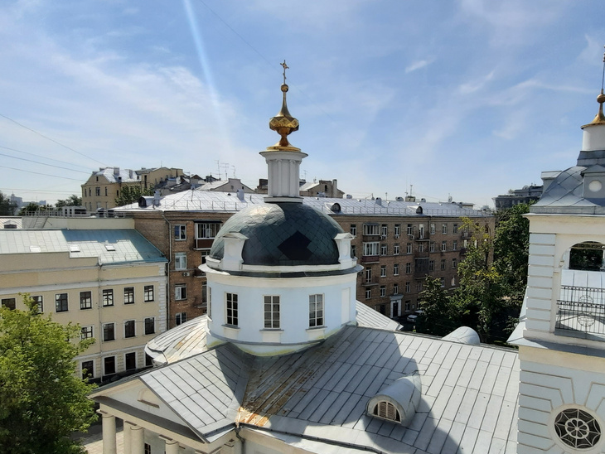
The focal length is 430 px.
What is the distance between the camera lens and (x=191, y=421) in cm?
1200

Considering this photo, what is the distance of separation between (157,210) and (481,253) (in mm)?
25941

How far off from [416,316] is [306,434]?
33.3 metres

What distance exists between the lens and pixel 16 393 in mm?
13666

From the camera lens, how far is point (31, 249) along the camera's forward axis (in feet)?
95.1

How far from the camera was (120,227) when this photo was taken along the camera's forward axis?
33354 mm

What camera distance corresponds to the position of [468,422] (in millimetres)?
10955

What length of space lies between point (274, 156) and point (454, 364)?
10.8 meters

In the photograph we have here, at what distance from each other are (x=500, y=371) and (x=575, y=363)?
4.09 meters

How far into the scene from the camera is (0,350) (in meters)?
14.8

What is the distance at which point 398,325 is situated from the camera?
20664mm

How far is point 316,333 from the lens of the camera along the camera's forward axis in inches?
642

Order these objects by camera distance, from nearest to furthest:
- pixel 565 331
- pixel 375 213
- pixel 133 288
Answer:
pixel 565 331 → pixel 133 288 → pixel 375 213

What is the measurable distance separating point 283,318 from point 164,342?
253 inches

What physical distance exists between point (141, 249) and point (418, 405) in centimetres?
2518

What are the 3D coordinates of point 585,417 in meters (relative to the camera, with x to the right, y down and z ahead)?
(6.32, 4.28, 8.72)

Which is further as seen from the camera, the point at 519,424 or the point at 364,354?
the point at 364,354

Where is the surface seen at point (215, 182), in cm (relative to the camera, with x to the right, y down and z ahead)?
(-1243, -605, 6479)

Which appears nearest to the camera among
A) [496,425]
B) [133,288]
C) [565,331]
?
[565,331]

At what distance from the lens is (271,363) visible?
15.5 metres

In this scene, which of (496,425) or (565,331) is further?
(496,425)

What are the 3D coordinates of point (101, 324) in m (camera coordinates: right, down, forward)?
(-13.04, 6.59, 28.97)

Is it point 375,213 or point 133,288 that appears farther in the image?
point 375,213
